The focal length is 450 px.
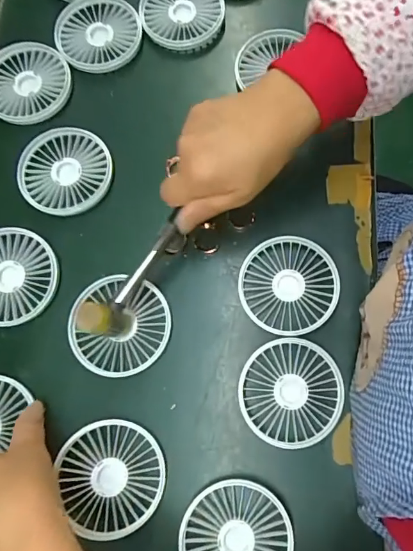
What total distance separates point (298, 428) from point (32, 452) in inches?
8.16

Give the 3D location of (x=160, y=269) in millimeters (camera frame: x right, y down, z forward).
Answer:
(-40, -5, 420)

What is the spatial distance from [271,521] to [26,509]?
0.184 metres

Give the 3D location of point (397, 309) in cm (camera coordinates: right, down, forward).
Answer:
(12.1, 2.1, 27.2)

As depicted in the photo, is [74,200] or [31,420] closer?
[31,420]

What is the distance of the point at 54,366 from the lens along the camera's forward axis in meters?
0.405

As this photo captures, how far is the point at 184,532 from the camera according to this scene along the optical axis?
365mm

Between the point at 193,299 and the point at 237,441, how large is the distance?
5.08 inches

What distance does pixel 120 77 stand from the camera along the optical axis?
1.535 ft

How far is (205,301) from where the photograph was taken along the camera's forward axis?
412 mm

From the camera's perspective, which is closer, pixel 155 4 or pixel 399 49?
pixel 399 49

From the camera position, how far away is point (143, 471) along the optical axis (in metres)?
0.382

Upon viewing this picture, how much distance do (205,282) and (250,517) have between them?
20.0 centimetres

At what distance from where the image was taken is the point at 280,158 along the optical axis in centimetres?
33.8

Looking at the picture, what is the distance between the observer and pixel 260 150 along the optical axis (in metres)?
0.331

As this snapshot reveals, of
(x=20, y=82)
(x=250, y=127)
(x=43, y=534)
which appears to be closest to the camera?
(x=43, y=534)

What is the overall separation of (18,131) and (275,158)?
26.8 cm

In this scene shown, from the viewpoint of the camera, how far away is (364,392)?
0.296 m

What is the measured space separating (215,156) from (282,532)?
29.9 centimetres

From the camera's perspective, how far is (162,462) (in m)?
0.384

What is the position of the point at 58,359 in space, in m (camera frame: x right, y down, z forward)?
(-0.126, 0.073, 0.407)

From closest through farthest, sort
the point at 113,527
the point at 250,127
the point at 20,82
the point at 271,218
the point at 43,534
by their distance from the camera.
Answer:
the point at 43,534
the point at 250,127
the point at 113,527
the point at 271,218
the point at 20,82

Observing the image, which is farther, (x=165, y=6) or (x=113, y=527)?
(x=165, y=6)
